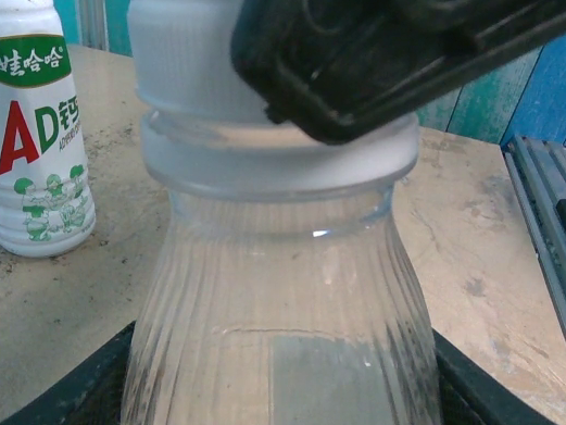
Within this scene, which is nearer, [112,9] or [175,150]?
[175,150]

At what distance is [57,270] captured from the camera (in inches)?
11.16

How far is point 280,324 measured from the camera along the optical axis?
66 mm

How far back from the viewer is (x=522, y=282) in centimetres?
34.6

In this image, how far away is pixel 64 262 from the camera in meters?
0.290

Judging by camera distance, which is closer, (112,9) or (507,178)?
(507,178)

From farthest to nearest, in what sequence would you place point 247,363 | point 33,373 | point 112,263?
point 112,263 → point 33,373 → point 247,363

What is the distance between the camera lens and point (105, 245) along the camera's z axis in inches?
12.23

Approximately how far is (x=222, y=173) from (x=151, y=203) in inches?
12.49

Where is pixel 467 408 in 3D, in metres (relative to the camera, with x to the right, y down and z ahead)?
(0.027, 0.028, 0.063)

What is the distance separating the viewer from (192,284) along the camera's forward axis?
0.227 ft

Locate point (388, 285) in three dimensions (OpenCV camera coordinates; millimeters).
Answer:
(18, 12, 73)

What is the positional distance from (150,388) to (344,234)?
0.132ft

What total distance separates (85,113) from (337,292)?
0.500 m

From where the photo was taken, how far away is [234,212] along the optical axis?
66mm

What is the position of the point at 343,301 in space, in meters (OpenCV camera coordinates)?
(0.010, 0.014, 0.068)

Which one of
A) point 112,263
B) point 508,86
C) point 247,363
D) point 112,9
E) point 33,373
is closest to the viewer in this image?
point 247,363

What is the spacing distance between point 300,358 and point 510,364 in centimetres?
26.3

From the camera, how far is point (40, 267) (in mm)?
283

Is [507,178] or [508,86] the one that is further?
[508,86]

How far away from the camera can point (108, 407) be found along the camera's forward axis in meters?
0.072

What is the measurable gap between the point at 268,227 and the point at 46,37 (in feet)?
0.733

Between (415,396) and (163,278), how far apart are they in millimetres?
46
